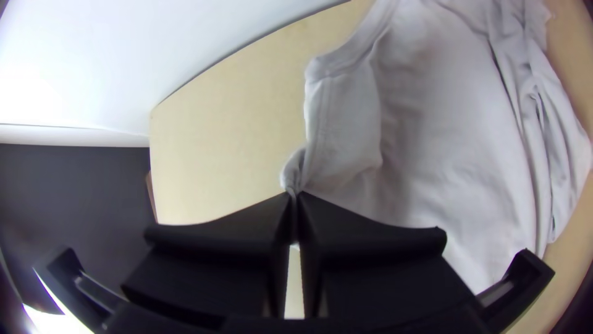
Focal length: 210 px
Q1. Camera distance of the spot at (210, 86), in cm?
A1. 39.0 centimeters

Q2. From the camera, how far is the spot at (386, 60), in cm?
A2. 20.3 centimeters

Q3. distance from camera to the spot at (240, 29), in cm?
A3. 32.3 centimeters

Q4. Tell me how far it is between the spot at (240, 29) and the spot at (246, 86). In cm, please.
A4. 10.6 centimeters

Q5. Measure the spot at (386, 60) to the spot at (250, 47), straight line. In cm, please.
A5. 23.0 centimeters

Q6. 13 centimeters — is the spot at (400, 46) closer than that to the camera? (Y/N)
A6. N

